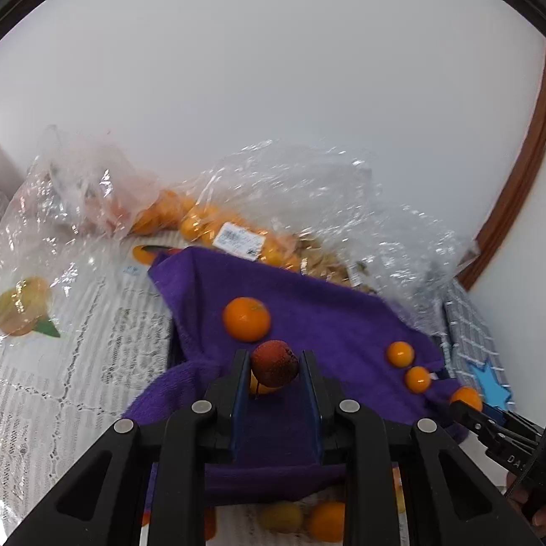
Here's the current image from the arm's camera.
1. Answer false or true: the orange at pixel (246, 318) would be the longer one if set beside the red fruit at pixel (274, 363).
True.
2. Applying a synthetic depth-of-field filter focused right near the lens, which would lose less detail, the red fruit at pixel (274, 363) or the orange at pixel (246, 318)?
The red fruit.
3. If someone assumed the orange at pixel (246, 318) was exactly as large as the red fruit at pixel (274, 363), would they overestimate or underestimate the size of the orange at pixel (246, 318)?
Underestimate.
